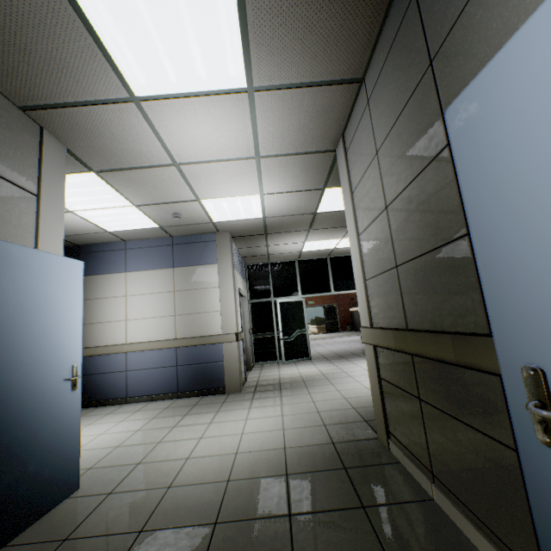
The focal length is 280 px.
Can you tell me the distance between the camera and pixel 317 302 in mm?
22031

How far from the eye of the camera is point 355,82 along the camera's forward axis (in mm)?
2439

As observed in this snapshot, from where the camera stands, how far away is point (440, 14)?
4.58ft

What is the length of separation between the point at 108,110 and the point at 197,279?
12.0ft

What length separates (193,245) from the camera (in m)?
5.88

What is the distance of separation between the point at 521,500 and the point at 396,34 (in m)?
2.66

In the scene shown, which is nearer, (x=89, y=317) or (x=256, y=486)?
(x=256, y=486)

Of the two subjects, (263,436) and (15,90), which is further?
(263,436)

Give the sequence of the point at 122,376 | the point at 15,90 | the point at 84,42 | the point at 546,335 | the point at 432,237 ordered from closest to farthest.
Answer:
1. the point at 546,335
2. the point at 432,237
3. the point at 84,42
4. the point at 15,90
5. the point at 122,376

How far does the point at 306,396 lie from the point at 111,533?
3.25m

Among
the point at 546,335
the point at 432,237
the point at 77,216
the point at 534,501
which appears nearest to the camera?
the point at 546,335

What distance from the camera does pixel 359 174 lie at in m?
2.77

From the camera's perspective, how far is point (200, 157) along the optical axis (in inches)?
129

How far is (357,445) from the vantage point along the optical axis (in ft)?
9.00

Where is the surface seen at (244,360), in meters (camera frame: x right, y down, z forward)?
(-0.73, 1.97, 6.39)

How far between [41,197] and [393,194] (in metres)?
3.04

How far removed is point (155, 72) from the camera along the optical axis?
215 cm

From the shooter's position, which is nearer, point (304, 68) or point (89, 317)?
point (304, 68)

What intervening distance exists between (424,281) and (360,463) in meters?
1.74

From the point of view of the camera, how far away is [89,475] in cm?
266

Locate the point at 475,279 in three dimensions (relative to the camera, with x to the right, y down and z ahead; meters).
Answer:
(0.96, 0.02, 1.33)

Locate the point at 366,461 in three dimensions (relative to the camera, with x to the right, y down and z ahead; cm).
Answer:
(80, 164, 243)

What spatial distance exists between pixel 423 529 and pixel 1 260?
10.7ft
